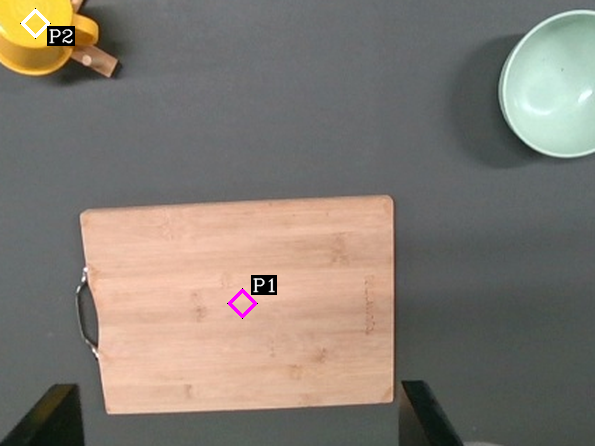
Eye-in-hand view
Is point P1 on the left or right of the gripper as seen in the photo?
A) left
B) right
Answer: A) left
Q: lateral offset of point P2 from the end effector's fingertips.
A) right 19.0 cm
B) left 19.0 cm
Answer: B) left 19.0 cm
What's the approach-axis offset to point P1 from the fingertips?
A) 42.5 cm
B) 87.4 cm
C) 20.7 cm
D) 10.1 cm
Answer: A) 42.5 cm
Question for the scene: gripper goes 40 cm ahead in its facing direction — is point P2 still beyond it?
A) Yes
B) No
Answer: B) No
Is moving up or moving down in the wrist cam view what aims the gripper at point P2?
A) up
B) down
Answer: A) up
